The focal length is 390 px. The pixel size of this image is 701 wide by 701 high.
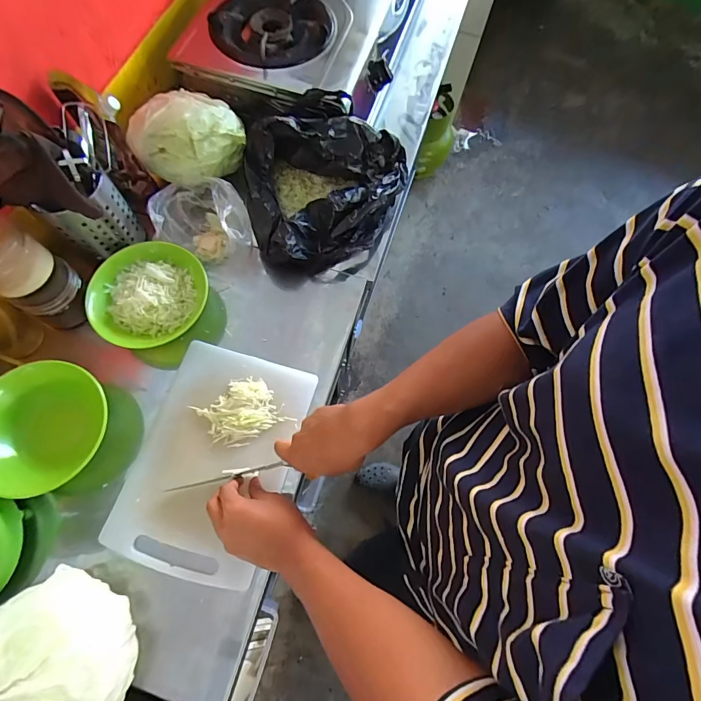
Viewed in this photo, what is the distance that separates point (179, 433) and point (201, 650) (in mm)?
274

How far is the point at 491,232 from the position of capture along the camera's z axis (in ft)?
5.35

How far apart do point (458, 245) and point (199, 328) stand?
1265mm

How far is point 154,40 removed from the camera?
647mm

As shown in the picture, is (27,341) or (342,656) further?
(27,341)

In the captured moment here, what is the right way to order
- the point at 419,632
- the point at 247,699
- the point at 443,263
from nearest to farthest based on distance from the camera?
1. the point at 419,632
2. the point at 247,699
3. the point at 443,263

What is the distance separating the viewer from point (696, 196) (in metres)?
0.26

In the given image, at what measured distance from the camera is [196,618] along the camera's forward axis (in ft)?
1.65

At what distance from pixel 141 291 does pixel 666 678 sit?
63.4 cm

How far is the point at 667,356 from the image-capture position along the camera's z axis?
0.686 feet

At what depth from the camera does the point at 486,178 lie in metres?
1.69

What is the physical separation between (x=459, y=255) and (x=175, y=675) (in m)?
1.51

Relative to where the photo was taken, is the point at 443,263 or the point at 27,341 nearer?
the point at 27,341

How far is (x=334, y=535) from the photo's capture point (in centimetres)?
123.0

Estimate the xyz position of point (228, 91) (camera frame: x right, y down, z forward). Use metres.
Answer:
(-0.215, -0.457, 0.685)

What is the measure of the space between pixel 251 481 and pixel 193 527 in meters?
0.09

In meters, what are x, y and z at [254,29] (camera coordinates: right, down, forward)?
(-0.178, -0.591, 0.714)

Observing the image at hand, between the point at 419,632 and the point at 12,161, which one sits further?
the point at 12,161

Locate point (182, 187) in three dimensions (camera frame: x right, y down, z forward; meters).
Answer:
(-0.270, -0.262, 0.622)

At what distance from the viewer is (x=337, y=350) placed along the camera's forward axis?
621mm

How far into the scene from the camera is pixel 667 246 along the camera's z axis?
0.26 m

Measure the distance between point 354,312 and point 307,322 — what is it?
0.08 m

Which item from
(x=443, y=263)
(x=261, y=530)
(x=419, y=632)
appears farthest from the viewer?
(x=443, y=263)
